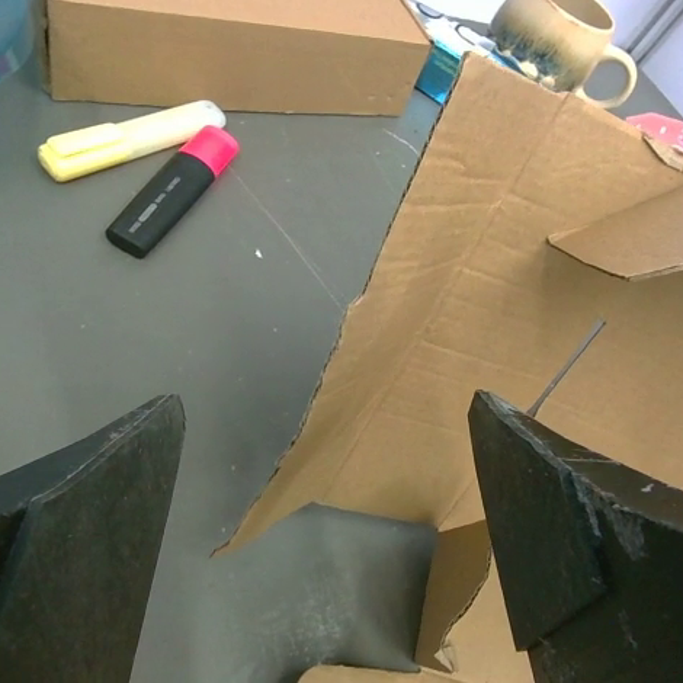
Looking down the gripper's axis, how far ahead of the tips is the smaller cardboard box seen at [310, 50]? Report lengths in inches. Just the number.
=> 11.9
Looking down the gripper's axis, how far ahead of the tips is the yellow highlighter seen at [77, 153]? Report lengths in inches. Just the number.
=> 7.4
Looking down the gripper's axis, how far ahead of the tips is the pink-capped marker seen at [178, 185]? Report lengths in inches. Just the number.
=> 7.3
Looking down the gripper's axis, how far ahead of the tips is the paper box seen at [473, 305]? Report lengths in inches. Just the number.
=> 2.0
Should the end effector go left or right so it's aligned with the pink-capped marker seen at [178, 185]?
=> left
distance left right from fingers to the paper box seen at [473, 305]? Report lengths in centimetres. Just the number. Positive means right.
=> +5.0
